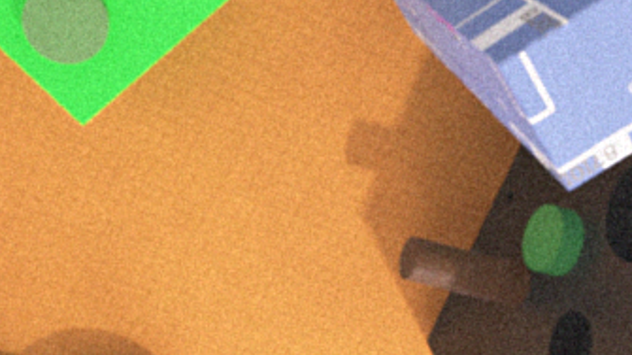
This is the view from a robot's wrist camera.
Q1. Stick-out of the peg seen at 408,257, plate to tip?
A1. Approx. 7 cm

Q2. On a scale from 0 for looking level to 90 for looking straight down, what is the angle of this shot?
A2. Approx. 63 deg

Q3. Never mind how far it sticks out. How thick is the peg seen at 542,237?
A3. Approx. 3 cm

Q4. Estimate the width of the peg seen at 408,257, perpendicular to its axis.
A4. Approx. 2 cm

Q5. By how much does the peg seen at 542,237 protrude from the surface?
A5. Approx. 1 cm

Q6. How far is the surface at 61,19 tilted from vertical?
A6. Approx. 90 deg

